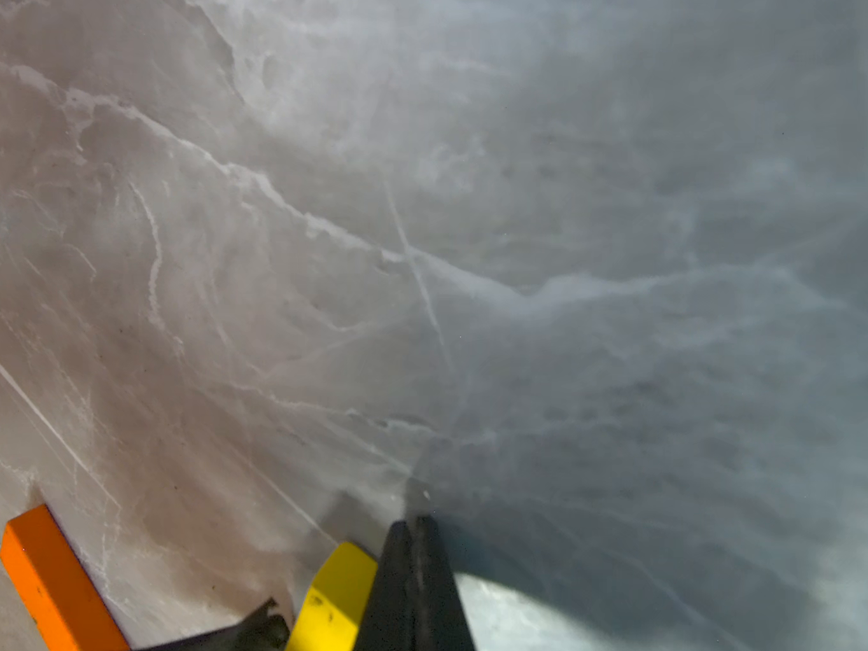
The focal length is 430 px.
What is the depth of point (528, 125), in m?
0.07
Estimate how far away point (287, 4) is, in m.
0.09
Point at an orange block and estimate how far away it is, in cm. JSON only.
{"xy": [66, 607], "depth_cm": 17.8}
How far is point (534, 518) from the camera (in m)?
0.08
